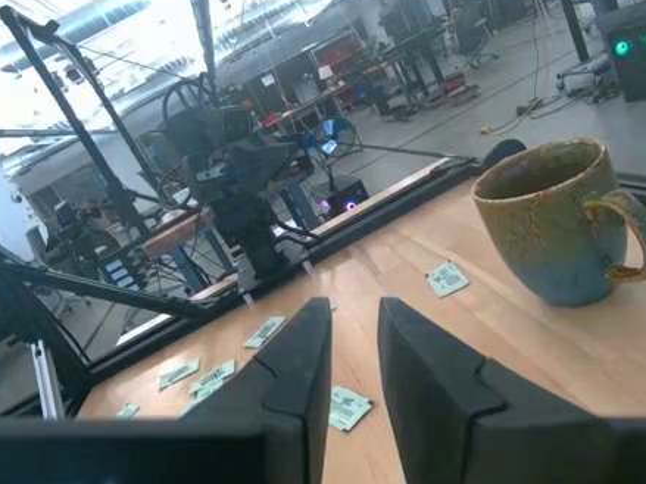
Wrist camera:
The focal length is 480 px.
[request] hey which is further back, pixel (149, 387) or pixel (627, 383)
[reply] Pixel (149, 387) is further away.
[request] Please determine how far apart pixel (643, 52) and pixel (255, 62) are. (in cm)
[reply] 282.7cm
[request] Which of the two, pixel (283, 303) or pixel (643, 52), is further from the camera?
[reply] Pixel (643, 52) sits farther back.
[request] How much distance separates the camera from pixel (353, 321) (cm)?
[reply] The camera is 54.0cm from pixel (353, 321).
[request] How far away from the viewer does pixel (345, 268) sit (cm)?
[reply] Its depth is about 70.0cm.
[request] What's the distance to pixel (255, 62) from the camera position (cm)?
[reply] Somewhere near 410.8cm.
